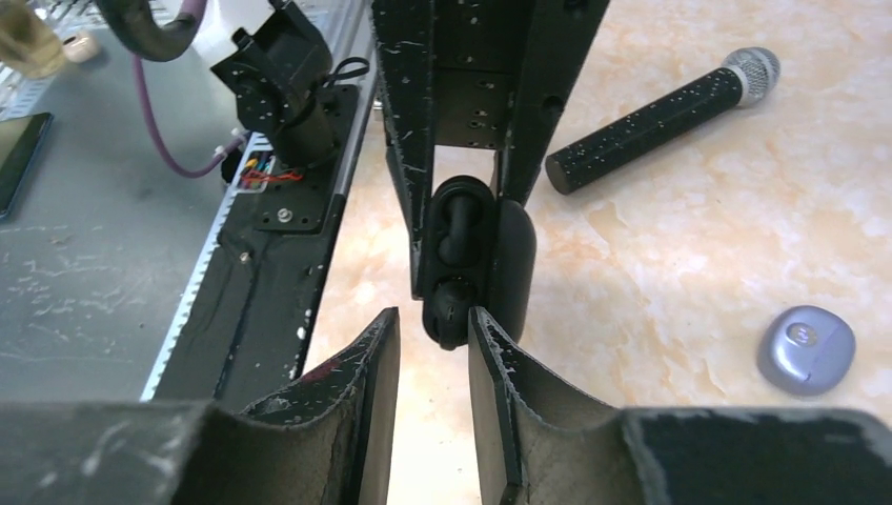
If the black microphone located at (738, 83) were moved to the opposite side of the gripper, would it then be to the left of the gripper from the camera's view?
[a] yes
[b] no
-> [a]
Would tapping the black microphone located at (738, 83) from the left move it closer to the middle of the image?
[a] yes
[b] no
-> [b]
